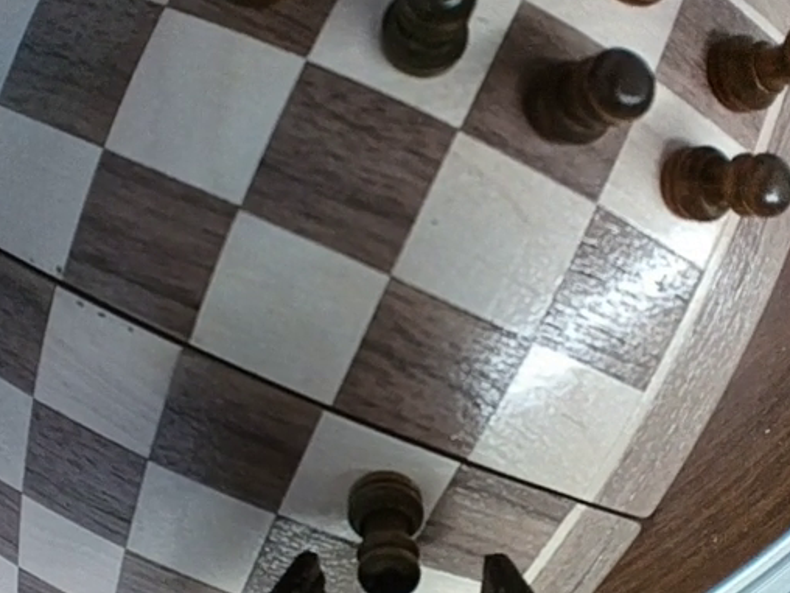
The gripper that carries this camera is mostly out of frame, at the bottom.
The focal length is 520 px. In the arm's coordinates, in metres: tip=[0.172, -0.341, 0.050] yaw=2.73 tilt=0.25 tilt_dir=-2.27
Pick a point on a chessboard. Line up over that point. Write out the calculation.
Chessboard: pixel (220, 266)
Spot straight below the gripper: (404, 579)
Error right in the image ~ -0.034 m
Error up in the image ~ 0.060 m
Image right, in the arm's axes = (cos(yaw), sin(yaw)) = (cos(2.73), sin(2.73)) = (-0.916, 0.400)
Image up, in the arm's axes = (-sin(yaw), cos(yaw)) = (-0.400, -0.916)
Move = error right * image right + error up * image up = -0.034 * (-0.916, 0.400) + 0.060 * (-0.400, -0.916) = (0.007, -0.069) m
Goal = tip + move = (0.172, -0.341) + (0.007, -0.069) = (0.179, -0.410) m
Distance to move = sqrt(0.007**2 + (-0.069)**2) = 0.069 m
Lined up before moving (within 0.02 m)? 0.069 >= 0.02, so no
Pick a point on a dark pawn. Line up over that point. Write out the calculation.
Dark pawn: pixel (423, 30)
Spot straight below the gripper: (404, 579)
Error right in the image ~ 0.002 m
Error up in the image ~ 0.096 m
Image right, in the arm's axes = (cos(yaw), sin(yaw)) = (cos(2.73), sin(2.73)) = (-0.916, 0.400)
Image up, in the arm's axes = (-sin(yaw), cos(yaw)) = (-0.400, -0.916)
Move = error right * image right + error up * image up = 0.002 * (-0.916, 0.400) + 0.096 * (-0.400, -0.916) = (-0.040, -0.087) m
Goal = tip + move = (0.172, -0.341) + (-0.040, -0.087) = (0.132, -0.428) m
Distance to move = sqrt((-0.040)**2 + (-0.087)**2) = 0.096 m
Lined up before moving (within 0.02 m)? 0.096 >= 0.02, so no
